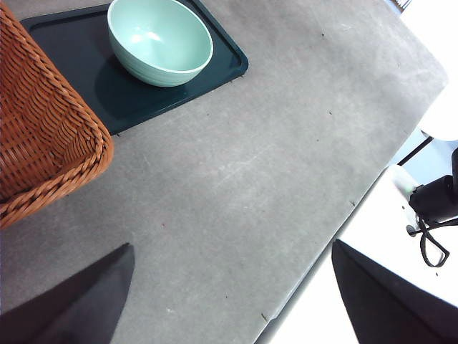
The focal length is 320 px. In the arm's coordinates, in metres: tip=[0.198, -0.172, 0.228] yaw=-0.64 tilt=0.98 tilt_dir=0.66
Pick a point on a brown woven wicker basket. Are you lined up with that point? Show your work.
Brown woven wicker basket: pixel (56, 146)
Where the gripper would land if it went straight down: (146, 326)
Gap right in the picture ≈ -0.109 m
Gap up in the picture ≈ 0.143 m
Picture right, in the arm's axes = (cos(yaw), sin(yaw)) = (cos(-0.64), sin(-0.64)) = (0.802, -0.597)
Picture up, in the arm's axes = (-sin(yaw), cos(yaw)) = (0.597, 0.802)
Move = gap right * picture right + gap up * picture up = -0.109 * (0.802, -0.597) + 0.143 * (0.597, 0.802) = (-0.002, 0.180) m
New position = tip + move = (0.198, -0.172) + (-0.002, 0.180) = (0.196, 0.008) m
Length of the move = sqrt((-0.002)^2 + 0.180^2) = 0.180 m
Lined up (within 0.02 m)? 0.180 >= 0.02, so no
